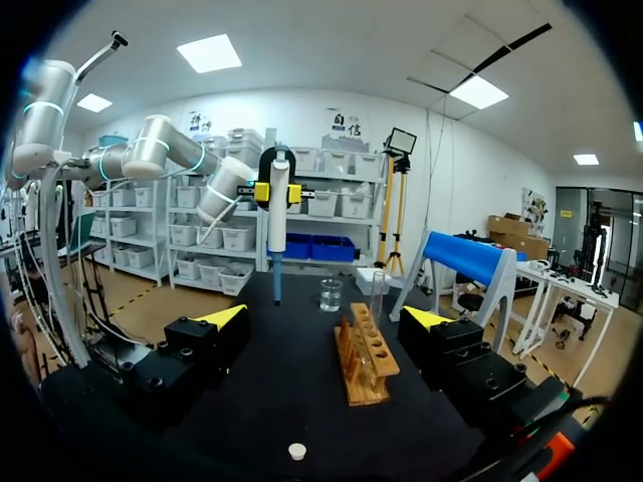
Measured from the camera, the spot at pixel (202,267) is 201.4 cm away.
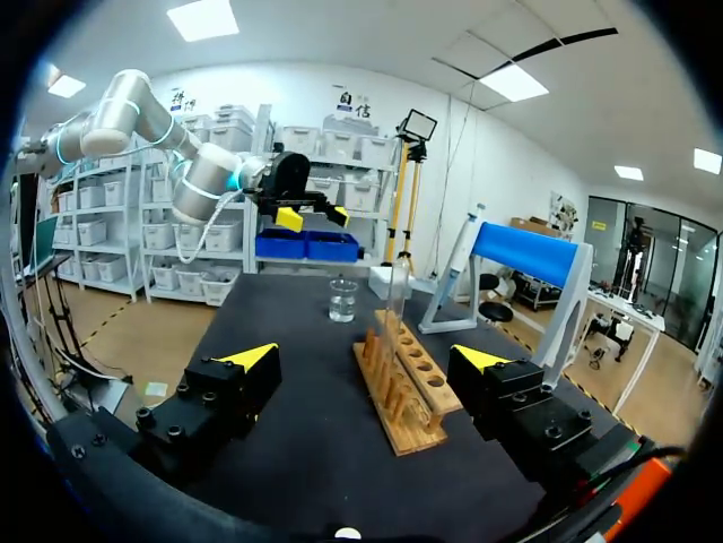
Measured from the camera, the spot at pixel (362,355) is 39.8 cm away.
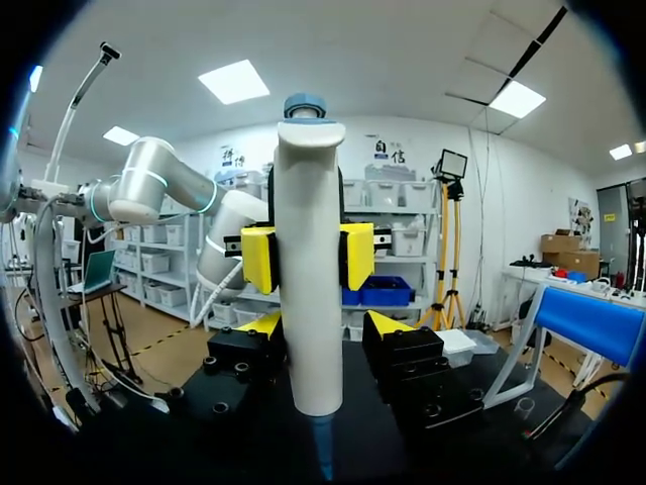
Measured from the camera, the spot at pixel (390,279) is 215.9 cm away.
